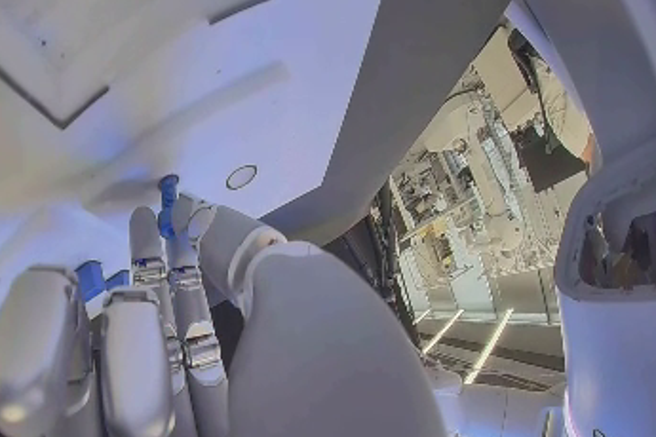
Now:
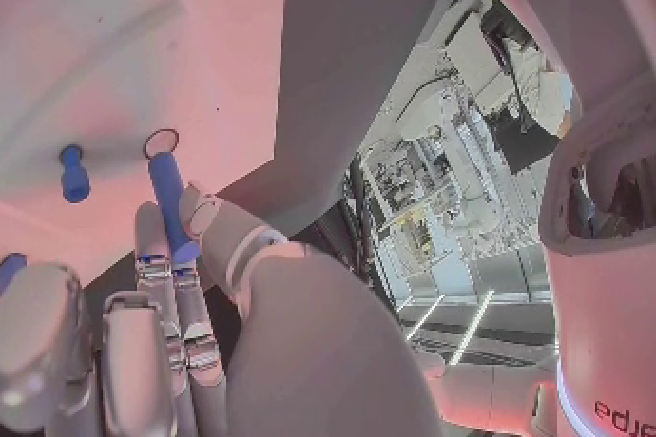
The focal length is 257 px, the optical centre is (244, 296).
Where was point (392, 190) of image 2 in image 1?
[415, 201]
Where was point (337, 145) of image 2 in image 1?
[375, 169]
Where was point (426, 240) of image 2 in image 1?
[448, 253]
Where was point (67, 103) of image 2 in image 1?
[176, 140]
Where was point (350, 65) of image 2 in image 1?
[399, 110]
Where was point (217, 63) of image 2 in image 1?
[299, 114]
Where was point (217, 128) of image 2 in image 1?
[285, 163]
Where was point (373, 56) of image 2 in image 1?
[418, 101]
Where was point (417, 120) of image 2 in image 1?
[442, 132]
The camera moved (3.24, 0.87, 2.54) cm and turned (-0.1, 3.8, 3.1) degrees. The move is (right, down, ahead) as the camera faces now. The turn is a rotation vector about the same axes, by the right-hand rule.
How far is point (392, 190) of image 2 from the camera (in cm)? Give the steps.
Match in image 1: (415, 201)
Lens distortion: too large to triangulate
Depth ≈ 333.0 cm
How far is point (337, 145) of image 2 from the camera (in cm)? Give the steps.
Match in image 1: (375, 169)
Lens distortion: too large to triangulate
Depth ≈ 29.2 cm
